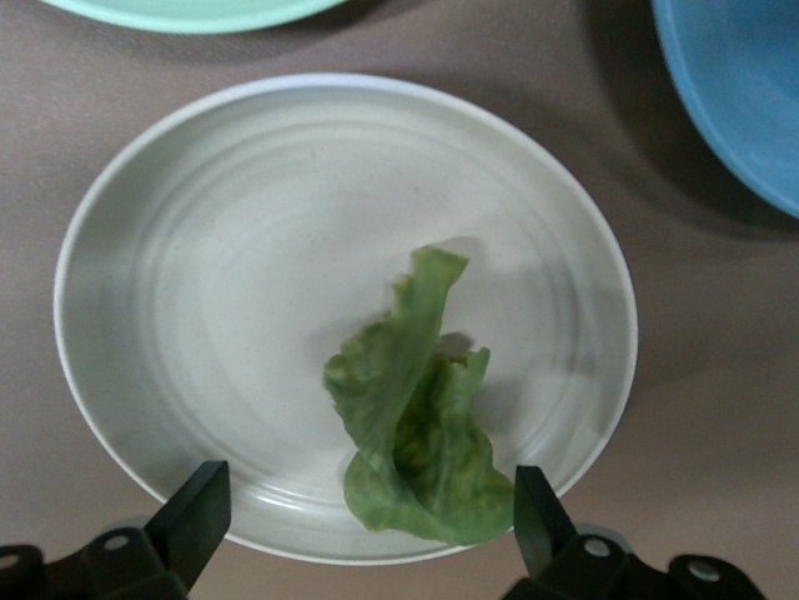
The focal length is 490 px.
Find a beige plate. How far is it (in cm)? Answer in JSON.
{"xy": [187, 275], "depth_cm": 17.1}
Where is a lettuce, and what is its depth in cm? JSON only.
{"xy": [418, 431], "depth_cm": 16.6}
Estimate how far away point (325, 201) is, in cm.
15.9
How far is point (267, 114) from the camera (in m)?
0.14
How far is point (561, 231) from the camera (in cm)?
15.3
